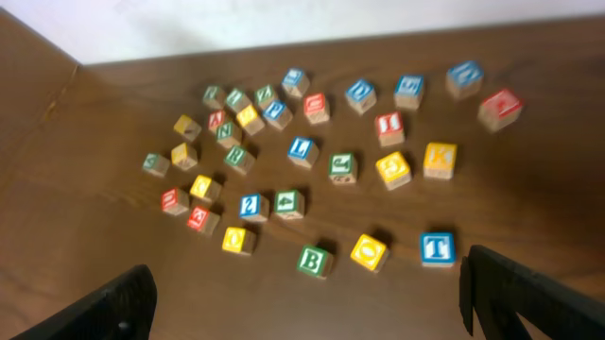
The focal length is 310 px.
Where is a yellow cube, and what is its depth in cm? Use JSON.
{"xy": [440, 156], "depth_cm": 34.6}
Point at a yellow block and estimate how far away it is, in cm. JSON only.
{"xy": [369, 250], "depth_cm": 33.4}
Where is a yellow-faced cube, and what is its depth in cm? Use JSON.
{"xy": [183, 154], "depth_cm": 50.9}
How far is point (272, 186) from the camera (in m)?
0.453
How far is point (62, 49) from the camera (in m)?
0.840
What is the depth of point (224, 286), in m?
0.416
